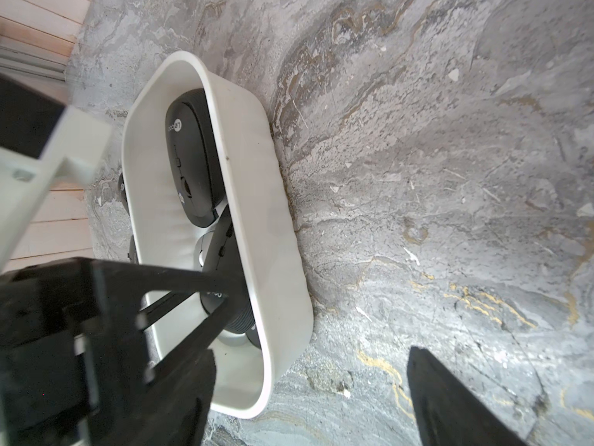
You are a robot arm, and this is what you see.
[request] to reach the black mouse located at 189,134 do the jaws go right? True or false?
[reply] False
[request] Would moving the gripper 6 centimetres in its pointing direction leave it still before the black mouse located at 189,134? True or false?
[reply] True
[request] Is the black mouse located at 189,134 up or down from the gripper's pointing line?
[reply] Up
